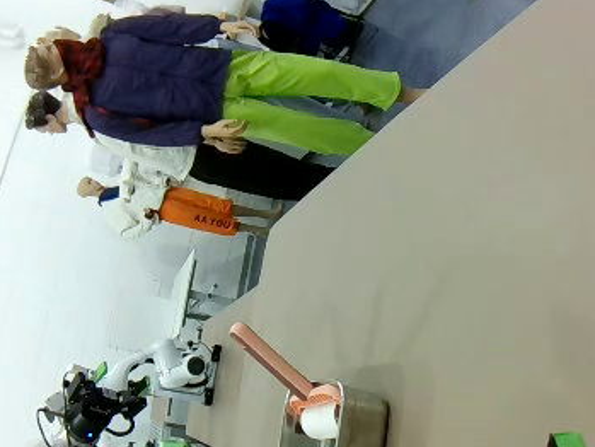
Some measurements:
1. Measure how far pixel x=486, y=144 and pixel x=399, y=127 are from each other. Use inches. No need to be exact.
about 9 in
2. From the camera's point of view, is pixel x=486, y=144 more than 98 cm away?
no
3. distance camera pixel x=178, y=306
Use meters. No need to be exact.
about 4.55 m
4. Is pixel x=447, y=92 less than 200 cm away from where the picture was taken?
yes
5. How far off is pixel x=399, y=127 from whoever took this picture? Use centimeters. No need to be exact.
about 77 cm
